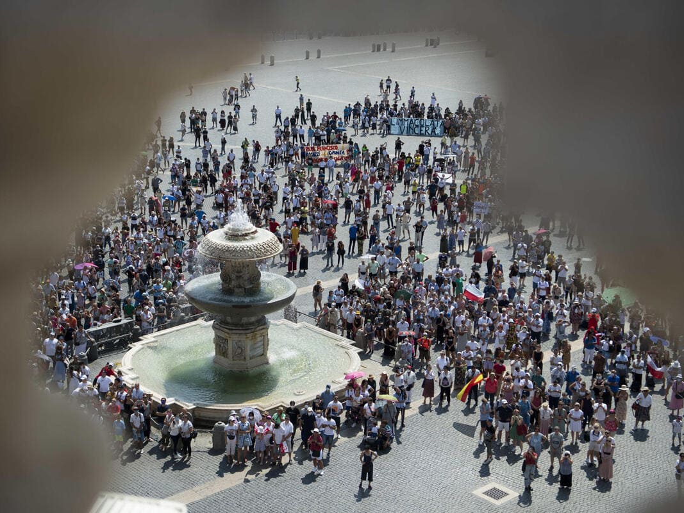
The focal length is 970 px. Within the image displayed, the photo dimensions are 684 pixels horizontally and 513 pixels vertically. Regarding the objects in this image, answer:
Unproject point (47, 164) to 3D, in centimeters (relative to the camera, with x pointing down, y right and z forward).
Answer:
(-45, -145, 476)

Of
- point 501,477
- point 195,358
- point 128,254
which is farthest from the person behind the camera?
point 128,254

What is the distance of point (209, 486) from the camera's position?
25.4m

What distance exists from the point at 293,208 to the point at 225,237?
1944 cm

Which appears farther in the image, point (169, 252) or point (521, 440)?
point (169, 252)

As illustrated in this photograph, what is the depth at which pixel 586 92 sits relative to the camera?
4456 millimetres

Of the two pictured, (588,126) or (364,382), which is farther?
(364,382)

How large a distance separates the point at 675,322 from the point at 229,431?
2223 centimetres

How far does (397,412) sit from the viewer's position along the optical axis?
2956cm

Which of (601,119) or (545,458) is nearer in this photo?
(601,119)

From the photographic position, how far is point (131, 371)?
103 ft

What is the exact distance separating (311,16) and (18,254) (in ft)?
6.26

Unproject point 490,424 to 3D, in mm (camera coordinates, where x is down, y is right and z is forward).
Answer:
(4846, 4265, 27808)

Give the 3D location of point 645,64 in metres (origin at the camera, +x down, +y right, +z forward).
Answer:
(-0.86, 1.37, 4.35)

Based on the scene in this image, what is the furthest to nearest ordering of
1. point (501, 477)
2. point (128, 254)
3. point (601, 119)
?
point (128, 254), point (501, 477), point (601, 119)

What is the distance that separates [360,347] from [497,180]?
2793cm

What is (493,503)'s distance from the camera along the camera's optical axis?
81.5 ft

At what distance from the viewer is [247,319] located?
31691 mm

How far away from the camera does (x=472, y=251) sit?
4674 cm

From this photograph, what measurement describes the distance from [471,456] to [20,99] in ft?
79.6

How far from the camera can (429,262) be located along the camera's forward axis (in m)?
44.9

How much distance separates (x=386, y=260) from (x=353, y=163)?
60.3 ft

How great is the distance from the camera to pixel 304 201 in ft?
164
